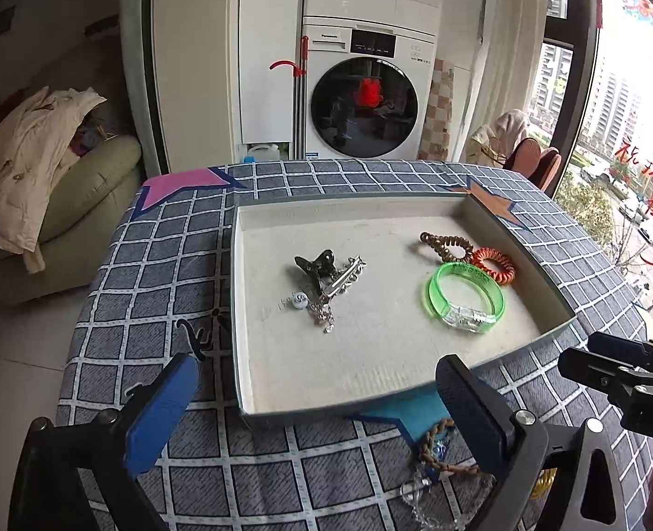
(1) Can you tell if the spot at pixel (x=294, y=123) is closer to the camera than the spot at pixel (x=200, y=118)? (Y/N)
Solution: N
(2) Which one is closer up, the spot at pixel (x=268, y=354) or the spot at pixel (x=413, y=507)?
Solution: spot at pixel (x=413, y=507)
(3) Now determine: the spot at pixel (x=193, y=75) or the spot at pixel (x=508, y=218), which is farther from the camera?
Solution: spot at pixel (x=193, y=75)
